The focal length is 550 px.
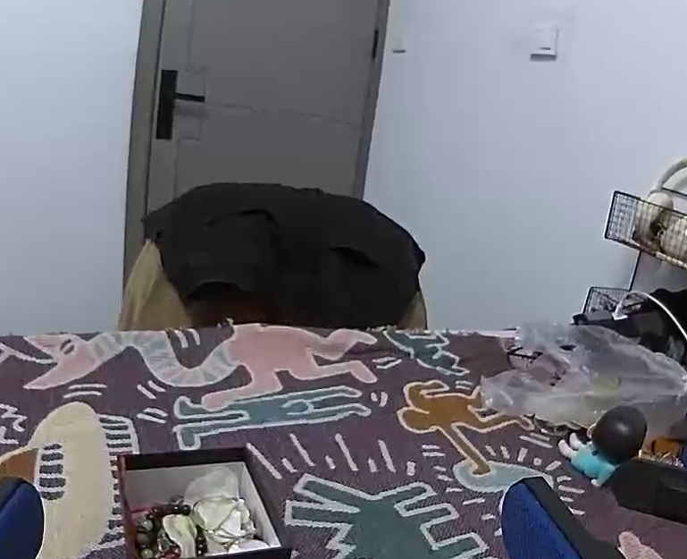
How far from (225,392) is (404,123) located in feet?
4.837

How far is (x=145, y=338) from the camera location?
2.109ft

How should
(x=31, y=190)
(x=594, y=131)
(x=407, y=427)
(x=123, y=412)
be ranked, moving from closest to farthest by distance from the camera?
(x=123, y=412) < (x=407, y=427) < (x=594, y=131) < (x=31, y=190)

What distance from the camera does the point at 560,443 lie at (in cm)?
58.2

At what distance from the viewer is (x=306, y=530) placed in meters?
0.414

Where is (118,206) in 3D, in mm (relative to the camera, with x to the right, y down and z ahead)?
(-753, -257, 1742)

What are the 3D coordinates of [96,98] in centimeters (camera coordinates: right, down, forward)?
(-78.2, -60.2, 159.0)

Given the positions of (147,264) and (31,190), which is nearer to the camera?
(147,264)

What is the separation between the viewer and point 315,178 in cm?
204.4

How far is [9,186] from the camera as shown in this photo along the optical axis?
1.540 meters

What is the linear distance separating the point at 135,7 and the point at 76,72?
0.945 ft

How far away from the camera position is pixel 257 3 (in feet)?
5.612

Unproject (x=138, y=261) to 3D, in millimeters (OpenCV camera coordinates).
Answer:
(-344, -33, 885)

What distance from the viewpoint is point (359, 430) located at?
571 mm

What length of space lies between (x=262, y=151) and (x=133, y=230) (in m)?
0.531

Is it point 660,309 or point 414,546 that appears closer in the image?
point 414,546

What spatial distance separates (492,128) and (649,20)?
1.901 ft

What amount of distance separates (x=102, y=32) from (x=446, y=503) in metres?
1.691

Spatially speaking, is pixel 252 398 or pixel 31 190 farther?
pixel 31 190

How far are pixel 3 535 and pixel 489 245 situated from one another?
4.928ft

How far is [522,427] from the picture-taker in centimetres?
63.1

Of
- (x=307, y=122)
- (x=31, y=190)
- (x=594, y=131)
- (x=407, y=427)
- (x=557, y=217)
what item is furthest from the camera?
(x=307, y=122)

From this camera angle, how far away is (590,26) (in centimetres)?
112.0
